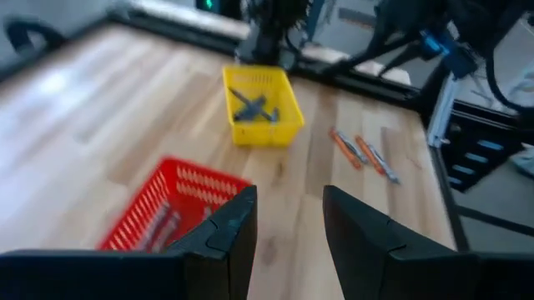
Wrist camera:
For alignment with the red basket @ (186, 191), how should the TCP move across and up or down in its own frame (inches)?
Left 4.5 in, then down 4.3 in.
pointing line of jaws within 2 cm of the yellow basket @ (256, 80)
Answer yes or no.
No.
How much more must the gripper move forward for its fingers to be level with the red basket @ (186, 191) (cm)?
20.8 cm.
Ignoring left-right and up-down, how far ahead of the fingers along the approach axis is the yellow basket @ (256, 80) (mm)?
418 mm.
